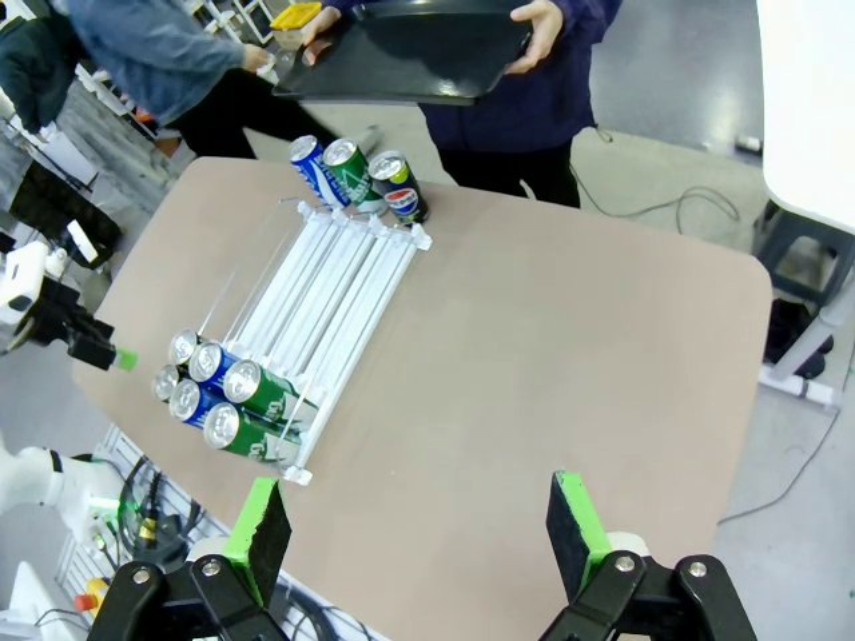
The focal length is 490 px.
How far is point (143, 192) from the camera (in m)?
2.041
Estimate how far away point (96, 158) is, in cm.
177.7
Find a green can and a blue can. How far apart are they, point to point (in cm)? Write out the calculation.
Green can: at (250, 386), depth ≈ 50.7 cm
Blue can: at (307, 152), depth ≈ 66.2 cm
Gap across the image ≈ 32.1 cm
Depth gap = 66.2 - 50.7 = 15.5 cm
Distance = sqrt(gap across the image^2 + depth gap^2) = sqrt(32.1^2 + 15.5^2) = 35.6 cm
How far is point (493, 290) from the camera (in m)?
0.621
